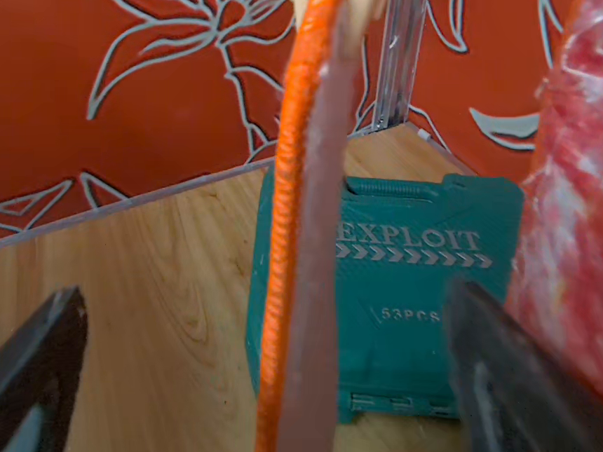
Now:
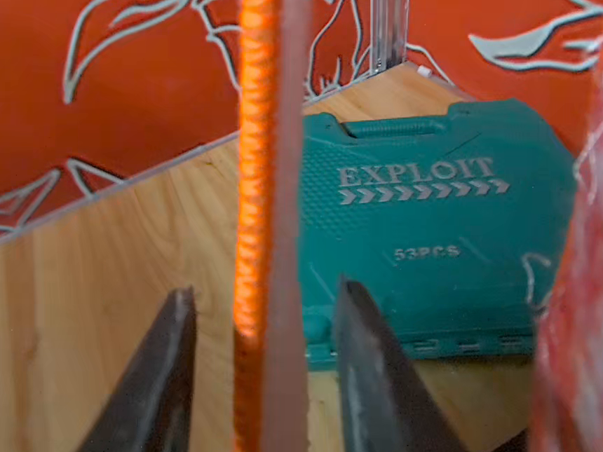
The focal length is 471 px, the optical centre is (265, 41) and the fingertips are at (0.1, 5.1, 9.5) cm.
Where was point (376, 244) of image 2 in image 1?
[365, 300]
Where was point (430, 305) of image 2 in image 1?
[409, 365]
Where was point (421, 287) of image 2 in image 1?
[402, 347]
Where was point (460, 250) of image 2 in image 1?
[441, 317]
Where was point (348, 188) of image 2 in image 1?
[344, 242]
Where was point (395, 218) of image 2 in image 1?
[385, 278]
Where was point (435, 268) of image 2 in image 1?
[417, 331]
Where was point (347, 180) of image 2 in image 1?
[343, 234]
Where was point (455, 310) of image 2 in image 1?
[431, 373]
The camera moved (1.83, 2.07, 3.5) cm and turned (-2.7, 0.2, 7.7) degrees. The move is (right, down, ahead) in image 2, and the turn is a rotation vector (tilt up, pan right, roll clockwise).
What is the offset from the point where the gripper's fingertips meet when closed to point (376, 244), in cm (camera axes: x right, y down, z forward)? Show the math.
Same point in image 1: (365, 300)
Lens distortion: small, but non-square pixels can throw off triangulation
Depth by eye ≈ 30.2 cm
Right of the camera ≈ 7.1 cm
Down from the camera ≈ 12.1 cm
From the fingertips = (right, down, depth) - fingertips = (7.1, 12.1, 30.2) - (0.1, 5.1, 9.5) = (7.0, 7.0, 20.7) cm
If I closed now, would that point be between the fingertips? no
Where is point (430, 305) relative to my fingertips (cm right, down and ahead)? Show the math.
Same point in image 1: (409, 365)
Lens distortion: small, but non-square pixels can throw off triangulation
Depth by eye ≈ 27.0 cm
Right of the camera ≈ 9.5 cm
Down from the camera ≈ 14.1 cm
From the fingertips = (right, down, depth) - fingertips = (9.5, 14.1, 27.0) - (0.1, 5.1, 9.5) = (9.4, 9.0, 17.5) cm
If I closed now, would that point be between the fingertips? no
